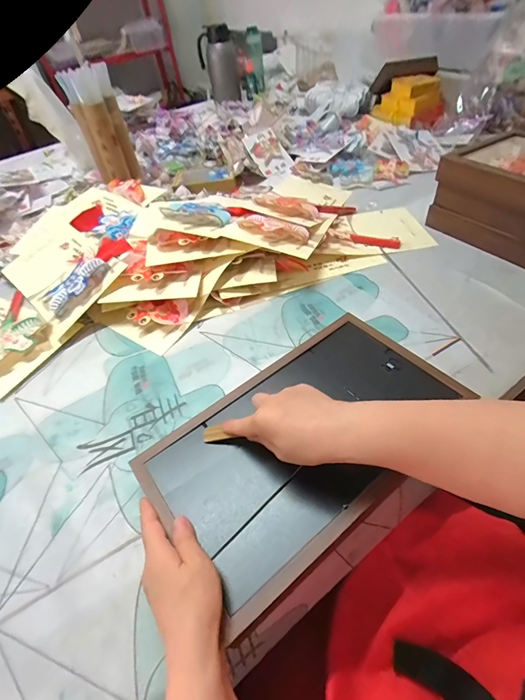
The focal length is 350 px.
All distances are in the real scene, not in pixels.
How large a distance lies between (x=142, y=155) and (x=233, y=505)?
1.262 meters

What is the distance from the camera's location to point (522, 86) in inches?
37.06

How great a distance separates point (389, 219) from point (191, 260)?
456mm

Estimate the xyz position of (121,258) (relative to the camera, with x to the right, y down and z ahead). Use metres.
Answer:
(-0.272, -0.177, 0.666)

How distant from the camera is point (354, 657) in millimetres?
384

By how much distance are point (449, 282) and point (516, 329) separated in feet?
0.455

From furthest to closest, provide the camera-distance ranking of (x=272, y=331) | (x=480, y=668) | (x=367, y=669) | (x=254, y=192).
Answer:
(x=254, y=192) → (x=272, y=331) → (x=367, y=669) → (x=480, y=668)

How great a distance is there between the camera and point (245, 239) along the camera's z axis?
2.011 ft

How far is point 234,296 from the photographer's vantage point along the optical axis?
24.26 inches

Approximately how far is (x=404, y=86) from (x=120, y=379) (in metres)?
1.212

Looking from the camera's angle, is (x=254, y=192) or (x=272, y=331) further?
(x=254, y=192)

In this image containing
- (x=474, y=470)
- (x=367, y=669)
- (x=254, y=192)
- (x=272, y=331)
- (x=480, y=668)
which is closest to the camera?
(x=474, y=470)

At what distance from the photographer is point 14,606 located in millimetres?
346

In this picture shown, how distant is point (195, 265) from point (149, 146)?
854mm

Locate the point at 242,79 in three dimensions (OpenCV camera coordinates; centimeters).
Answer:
(-10.2, -134.6, 171.8)

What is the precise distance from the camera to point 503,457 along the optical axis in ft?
0.905

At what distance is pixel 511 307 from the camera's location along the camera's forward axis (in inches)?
20.85

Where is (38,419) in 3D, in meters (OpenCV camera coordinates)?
(-0.321, 0.100, 0.495)

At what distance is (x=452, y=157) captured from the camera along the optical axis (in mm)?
619

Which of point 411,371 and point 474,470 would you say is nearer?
point 474,470

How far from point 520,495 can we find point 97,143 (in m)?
1.119

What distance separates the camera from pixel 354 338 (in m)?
0.470

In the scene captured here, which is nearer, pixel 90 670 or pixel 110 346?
pixel 90 670
